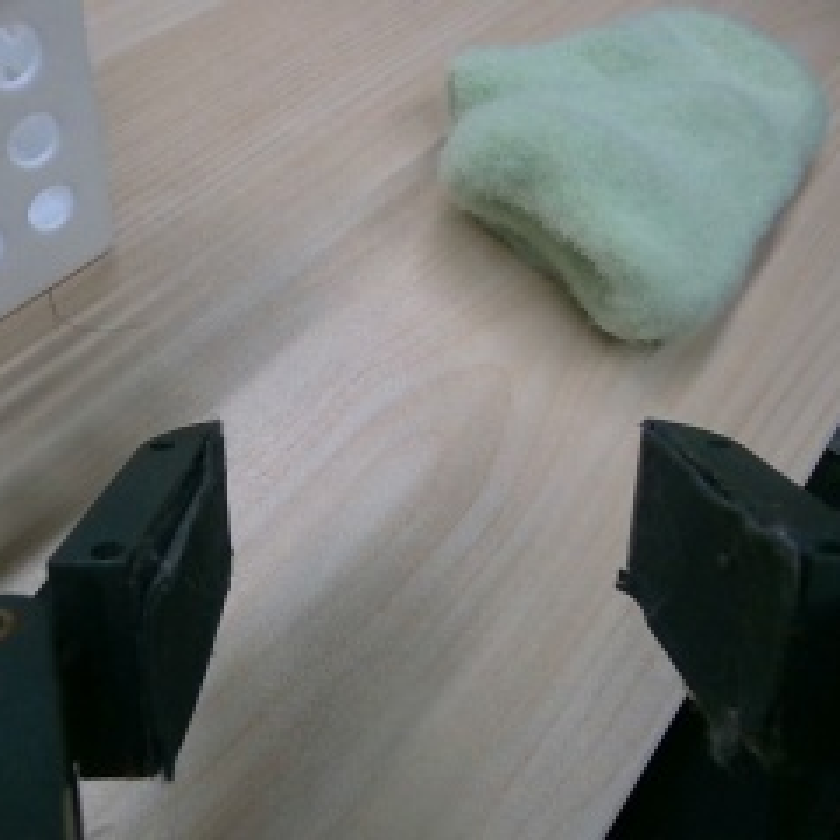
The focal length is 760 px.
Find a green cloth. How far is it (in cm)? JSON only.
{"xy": [638, 131], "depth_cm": 16.2}
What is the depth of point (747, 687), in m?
0.071
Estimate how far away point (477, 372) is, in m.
0.156
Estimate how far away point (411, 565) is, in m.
0.133
